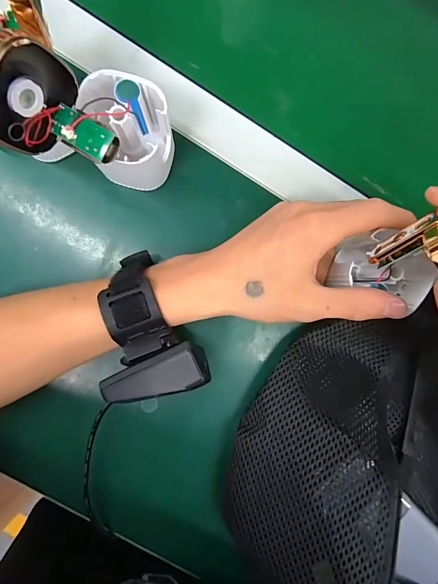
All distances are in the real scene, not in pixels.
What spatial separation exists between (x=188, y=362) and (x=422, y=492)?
0.240 m

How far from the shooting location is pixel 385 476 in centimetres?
22.8

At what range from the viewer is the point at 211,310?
0.225 metres

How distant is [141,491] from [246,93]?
13.40 inches

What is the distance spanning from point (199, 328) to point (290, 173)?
0.495ft

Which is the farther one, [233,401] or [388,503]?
[233,401]

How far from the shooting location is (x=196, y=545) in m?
0.273

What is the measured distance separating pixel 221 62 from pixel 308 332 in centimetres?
24.2

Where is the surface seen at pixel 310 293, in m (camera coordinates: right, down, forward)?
(0.058, 0.000, 0.209)

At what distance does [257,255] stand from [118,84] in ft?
0.449

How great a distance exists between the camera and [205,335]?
27.7cm

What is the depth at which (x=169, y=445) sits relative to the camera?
0.923 ft

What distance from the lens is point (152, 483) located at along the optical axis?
0.281m

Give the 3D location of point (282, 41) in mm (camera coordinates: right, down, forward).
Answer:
(58, -227, 291)

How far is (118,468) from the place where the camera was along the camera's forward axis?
0.280m

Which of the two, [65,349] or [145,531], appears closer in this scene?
[65,349]

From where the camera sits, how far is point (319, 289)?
20.8 centimetres

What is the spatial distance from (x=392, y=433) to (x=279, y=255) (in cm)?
19.0

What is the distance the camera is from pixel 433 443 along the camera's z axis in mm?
286

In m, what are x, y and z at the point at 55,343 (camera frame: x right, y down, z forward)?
(-0.108, 0.033, 0.232)

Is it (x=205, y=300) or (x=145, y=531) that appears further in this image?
(x=145, y=531)
